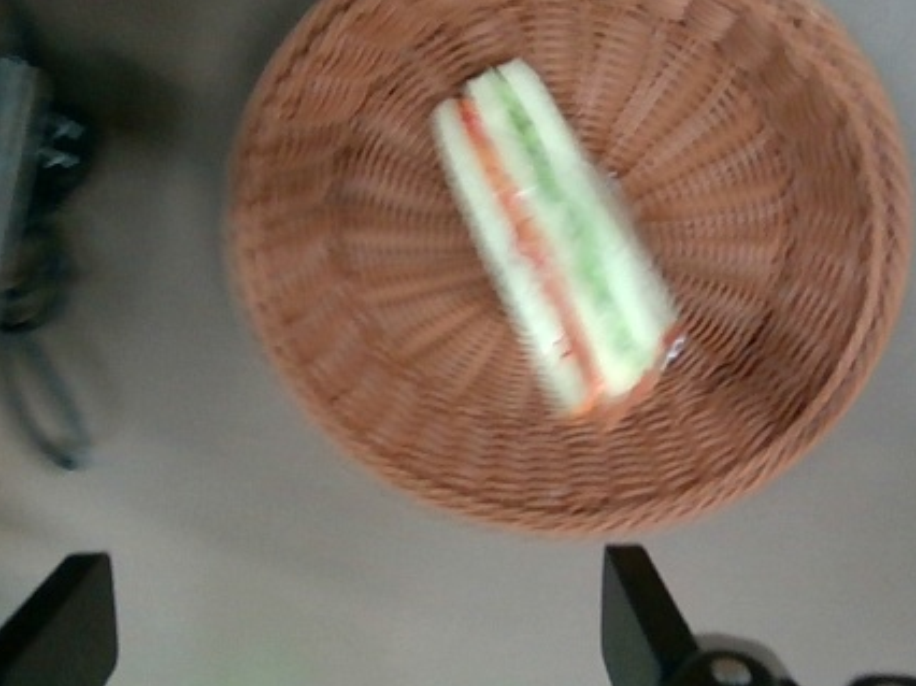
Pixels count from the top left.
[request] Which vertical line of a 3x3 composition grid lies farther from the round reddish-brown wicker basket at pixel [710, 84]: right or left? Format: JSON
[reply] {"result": "left"}
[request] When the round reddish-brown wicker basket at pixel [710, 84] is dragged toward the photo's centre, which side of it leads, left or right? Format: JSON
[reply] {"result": "left"}
